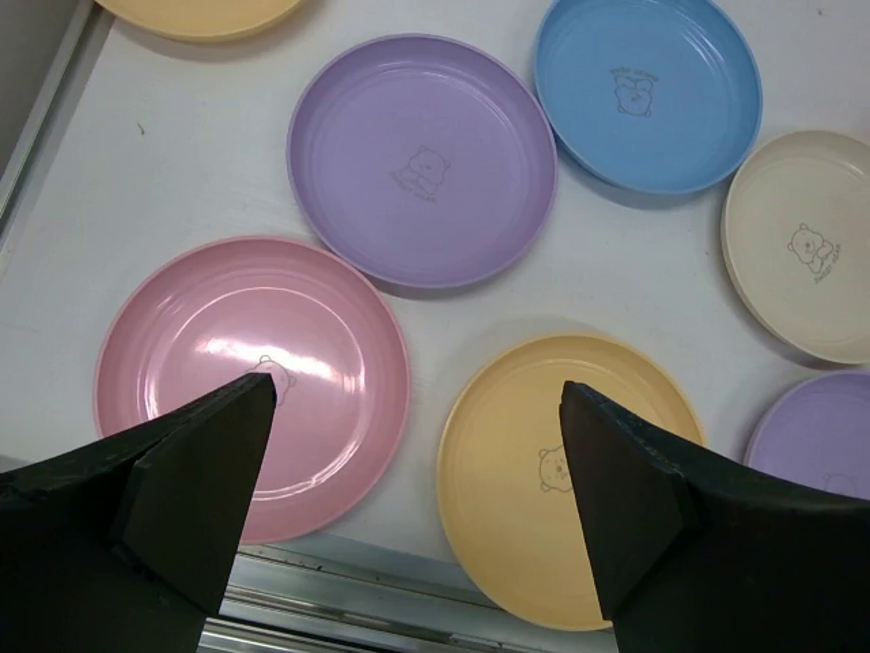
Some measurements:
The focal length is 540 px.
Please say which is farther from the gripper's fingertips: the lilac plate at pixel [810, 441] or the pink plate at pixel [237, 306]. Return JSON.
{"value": "lilac plate"}
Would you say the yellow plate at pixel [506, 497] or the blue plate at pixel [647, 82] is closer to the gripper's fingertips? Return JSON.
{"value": "yellow plate"}
